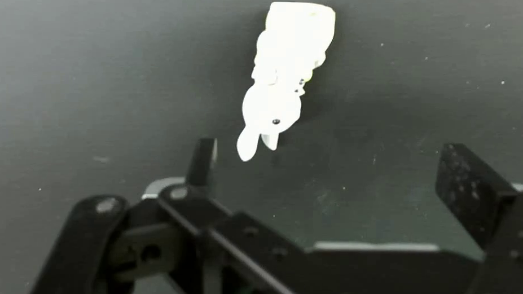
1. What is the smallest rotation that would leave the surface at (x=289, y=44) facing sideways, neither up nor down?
Roughly 63 deg
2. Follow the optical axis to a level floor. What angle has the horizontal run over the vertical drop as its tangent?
Roughly 31 deg
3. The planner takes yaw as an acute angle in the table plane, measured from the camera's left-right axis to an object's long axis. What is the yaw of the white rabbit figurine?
Roughly 72 deg
